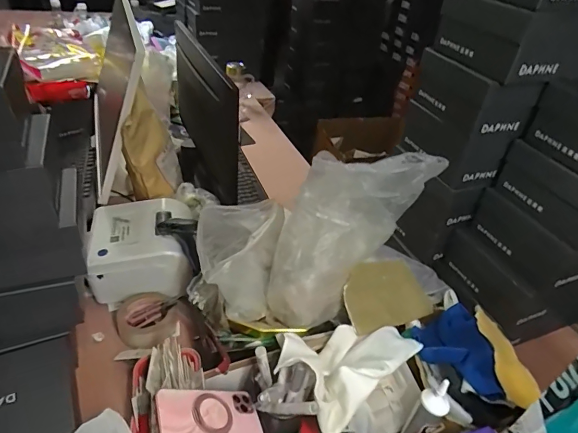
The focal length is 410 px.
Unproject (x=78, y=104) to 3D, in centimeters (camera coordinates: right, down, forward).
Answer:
(-60.1, -32.2, 116.6)

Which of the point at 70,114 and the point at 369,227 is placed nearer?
the point at 369,227

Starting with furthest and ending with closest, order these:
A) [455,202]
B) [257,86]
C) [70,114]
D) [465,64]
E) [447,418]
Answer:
[257,86] → [70,114] → [455,202] → [465,64] → [447,418]

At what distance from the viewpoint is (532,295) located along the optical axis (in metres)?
0.68

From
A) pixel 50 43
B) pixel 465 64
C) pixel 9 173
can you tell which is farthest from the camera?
pixel 50 43

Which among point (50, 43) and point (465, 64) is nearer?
point (465, 64)

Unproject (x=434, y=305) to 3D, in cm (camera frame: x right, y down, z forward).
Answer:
(26.3, 16.1, 73.6)

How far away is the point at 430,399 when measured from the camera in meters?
0.53

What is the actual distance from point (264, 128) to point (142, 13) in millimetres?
1177

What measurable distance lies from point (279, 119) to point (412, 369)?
149.6 cm

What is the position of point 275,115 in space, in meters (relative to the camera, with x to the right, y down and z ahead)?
(-0.060, -0.469, 1.885)

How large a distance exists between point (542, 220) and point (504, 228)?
0.234 feet

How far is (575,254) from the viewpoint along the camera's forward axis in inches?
24.34

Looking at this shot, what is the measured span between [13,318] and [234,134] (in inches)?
20.73

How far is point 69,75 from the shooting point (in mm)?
1277

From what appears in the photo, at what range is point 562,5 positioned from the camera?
1.752 ft

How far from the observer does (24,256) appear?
1.784 ft

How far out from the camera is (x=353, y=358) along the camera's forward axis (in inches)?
24.09

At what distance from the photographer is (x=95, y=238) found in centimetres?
82.9

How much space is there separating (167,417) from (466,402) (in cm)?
40.5

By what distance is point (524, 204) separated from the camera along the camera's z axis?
2.242 ft

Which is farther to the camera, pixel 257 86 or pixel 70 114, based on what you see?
pixel 257 86

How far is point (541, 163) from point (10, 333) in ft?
2.84
